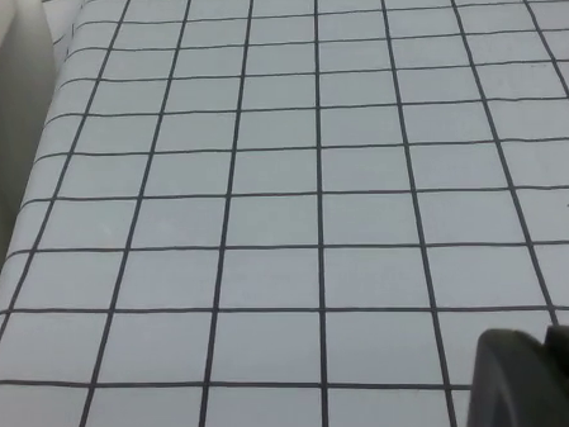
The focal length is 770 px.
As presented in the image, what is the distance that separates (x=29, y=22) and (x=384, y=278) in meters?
0.447

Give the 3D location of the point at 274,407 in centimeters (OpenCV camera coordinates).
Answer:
(-0.4, 8.0, 32.3)

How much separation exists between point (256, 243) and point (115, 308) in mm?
77

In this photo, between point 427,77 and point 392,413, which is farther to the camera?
point 427,77

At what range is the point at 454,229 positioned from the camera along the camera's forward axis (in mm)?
383

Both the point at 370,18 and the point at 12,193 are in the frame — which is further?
the point at 12,193

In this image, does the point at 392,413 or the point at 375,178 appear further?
the point at 375,178

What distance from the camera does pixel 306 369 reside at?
334 millimetres

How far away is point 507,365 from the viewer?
103mm

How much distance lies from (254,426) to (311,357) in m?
0.039

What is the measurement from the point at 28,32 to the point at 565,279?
1.664ft

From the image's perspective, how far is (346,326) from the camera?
1.139 feet

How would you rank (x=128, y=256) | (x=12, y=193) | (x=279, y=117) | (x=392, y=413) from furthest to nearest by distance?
(x=12, y=193) → (x=279, y=117) → (x=128, y=256) → (x=392, y=413)

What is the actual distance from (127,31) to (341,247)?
0.928ft

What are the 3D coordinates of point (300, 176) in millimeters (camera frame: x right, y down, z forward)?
(9, -20, 428)

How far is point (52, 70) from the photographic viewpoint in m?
0.694

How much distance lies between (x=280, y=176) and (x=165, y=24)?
20.7 cm

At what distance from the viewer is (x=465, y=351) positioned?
0.330 meters

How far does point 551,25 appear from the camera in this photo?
0.526m

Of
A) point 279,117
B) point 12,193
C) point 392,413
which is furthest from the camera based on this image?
point 12,193

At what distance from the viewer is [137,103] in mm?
497

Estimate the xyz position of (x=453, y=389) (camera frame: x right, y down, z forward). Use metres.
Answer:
(0.068, 0.071, 0.319)

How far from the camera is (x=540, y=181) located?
403mm
